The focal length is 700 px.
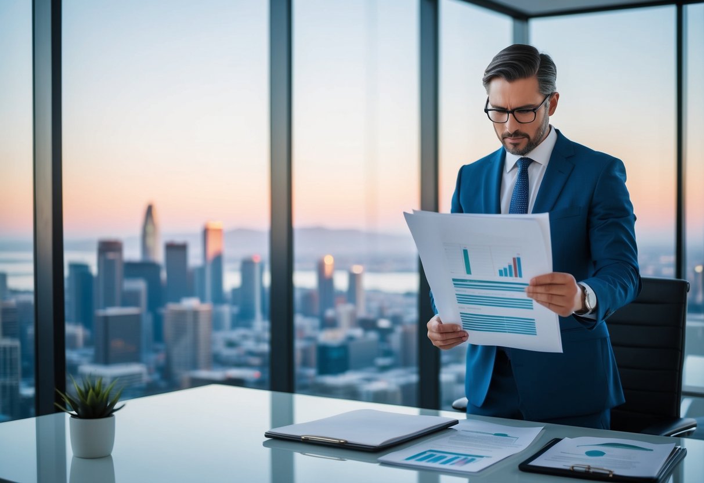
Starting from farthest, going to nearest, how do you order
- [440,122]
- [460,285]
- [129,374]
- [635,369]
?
[440,122], [129,374], [635,369], [460,285]

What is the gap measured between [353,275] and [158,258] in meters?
1.13

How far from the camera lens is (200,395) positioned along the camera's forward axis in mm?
2070

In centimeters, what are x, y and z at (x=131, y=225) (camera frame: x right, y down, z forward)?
(-90, -7, 288)

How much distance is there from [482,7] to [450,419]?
3082 millimetres

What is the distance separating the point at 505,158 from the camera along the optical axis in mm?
2004

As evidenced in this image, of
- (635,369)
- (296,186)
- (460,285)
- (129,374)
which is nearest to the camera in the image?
(460,285)

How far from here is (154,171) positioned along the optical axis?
2.98 metres

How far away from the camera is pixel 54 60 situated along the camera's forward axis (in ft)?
8.34

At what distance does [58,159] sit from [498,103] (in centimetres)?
162

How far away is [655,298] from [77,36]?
2.27m

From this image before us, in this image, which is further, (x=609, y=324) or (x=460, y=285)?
(x=609, y=324)

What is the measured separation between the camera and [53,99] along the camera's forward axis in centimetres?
254

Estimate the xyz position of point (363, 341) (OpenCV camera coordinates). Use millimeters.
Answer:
(63, 541, 3803)

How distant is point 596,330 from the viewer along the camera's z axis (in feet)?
6.00

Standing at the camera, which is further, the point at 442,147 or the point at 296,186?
the point at 442,147

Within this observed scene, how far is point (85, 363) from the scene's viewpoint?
2725mm

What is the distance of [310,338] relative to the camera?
11.5 feet

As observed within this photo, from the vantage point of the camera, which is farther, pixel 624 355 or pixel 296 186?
pixel 296 186

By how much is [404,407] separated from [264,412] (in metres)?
0.37

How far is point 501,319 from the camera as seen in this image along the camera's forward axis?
162 centimetres

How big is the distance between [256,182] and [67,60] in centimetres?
101

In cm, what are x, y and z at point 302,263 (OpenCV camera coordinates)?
(-24, 11, 342)
